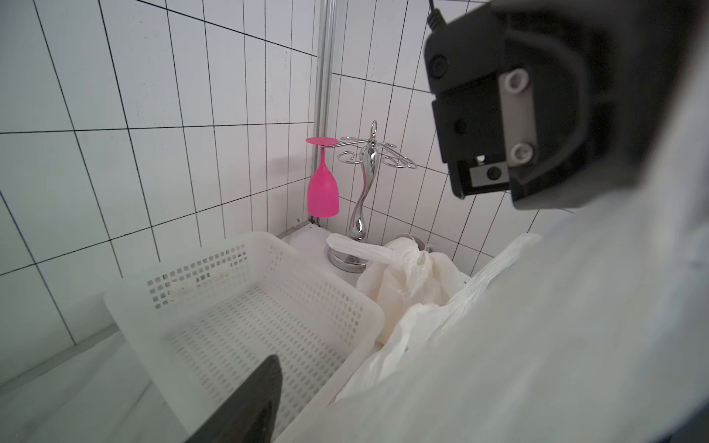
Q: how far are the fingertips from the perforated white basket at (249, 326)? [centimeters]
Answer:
43.3 cm.
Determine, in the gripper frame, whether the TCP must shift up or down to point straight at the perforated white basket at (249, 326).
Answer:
Down.
